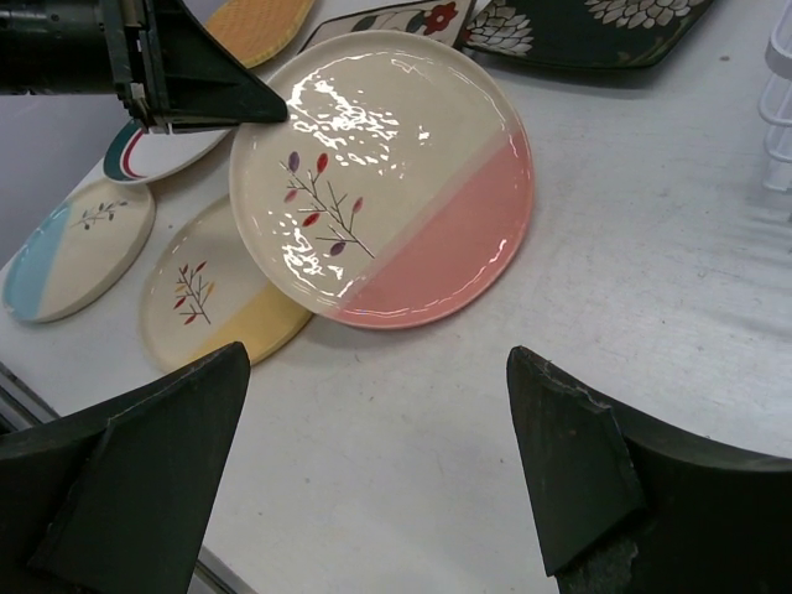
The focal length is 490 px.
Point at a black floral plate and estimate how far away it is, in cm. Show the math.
Pixel: (567, 34)
Endpoints: (464, 34), (682, 34)
Size in pixels = 682 - 464 = 218 px
Physical size ≈ 18.6 cm
Distance from the camera = focal length * physical size / size in pixels = 490 * 18.6 / 218 = 41.8 cm
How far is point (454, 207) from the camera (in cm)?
34.1
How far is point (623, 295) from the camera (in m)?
0.300
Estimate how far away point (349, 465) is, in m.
0.308
